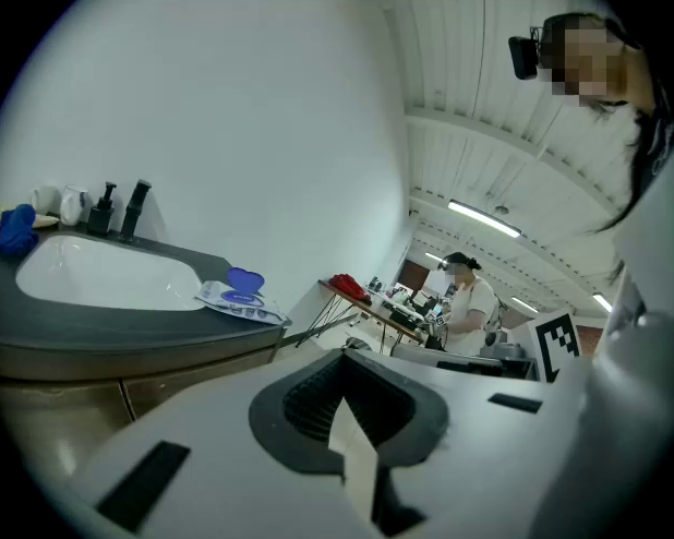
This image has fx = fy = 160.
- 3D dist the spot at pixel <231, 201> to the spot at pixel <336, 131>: 772 mm
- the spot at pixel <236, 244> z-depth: 684 mm
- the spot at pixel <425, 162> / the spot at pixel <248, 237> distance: 2897 mm
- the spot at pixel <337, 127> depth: 841 mm
